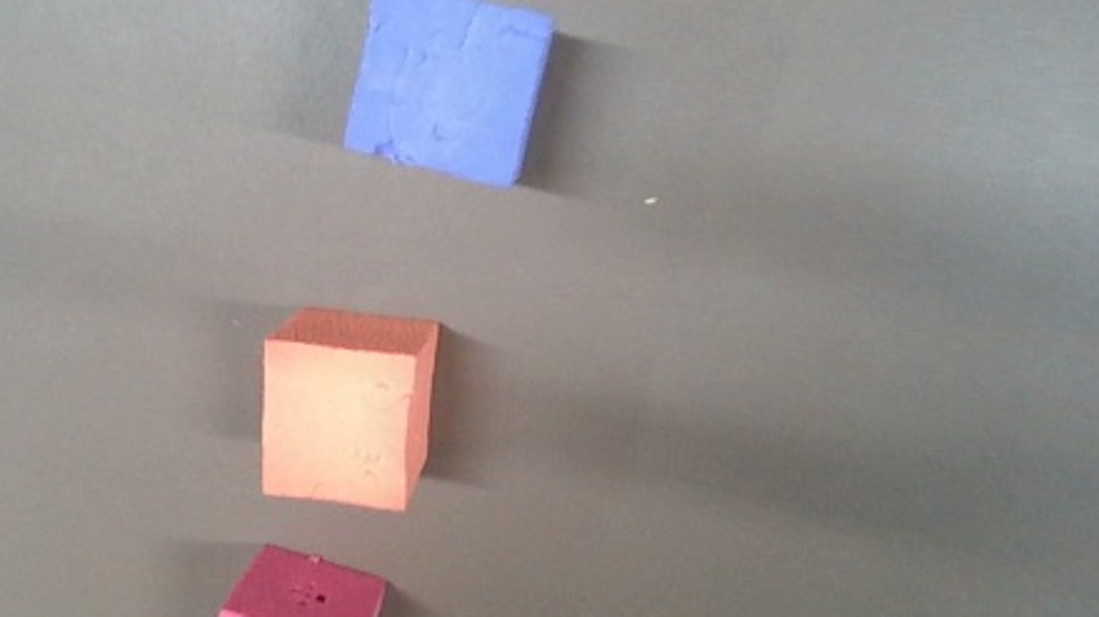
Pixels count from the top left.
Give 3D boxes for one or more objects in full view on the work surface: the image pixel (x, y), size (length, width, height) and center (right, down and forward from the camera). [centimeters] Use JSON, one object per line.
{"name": "orange cube", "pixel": [348, 395], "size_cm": [6.4, 6.1, 6.0], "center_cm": [-7.6, 3.6, 38.4]}

